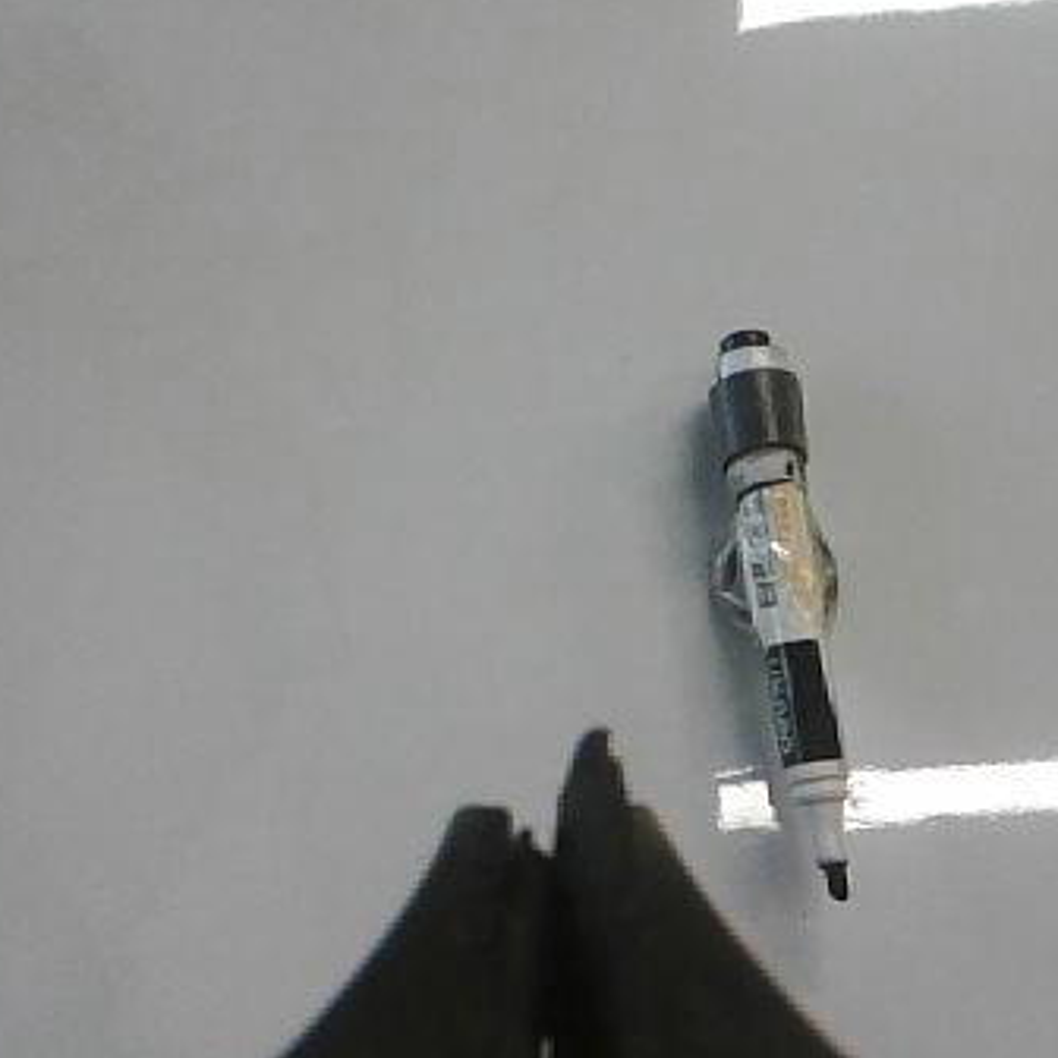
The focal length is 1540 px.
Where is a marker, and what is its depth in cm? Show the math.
Pixel: (779, 571)
Endpoints: (763, 330), (787, 802)
Apparent size = √((787 − 763)² + (802 − 330)²) = 473 px
Physical size ≈ 11.4 cm
Depth = focal length × physical size ÷ apparent size = 1540 × 11.4 ÷ 473 = 37.1 cm
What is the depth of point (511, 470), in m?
0.39
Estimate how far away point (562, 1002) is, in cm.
11.4
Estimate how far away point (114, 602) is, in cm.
39.0
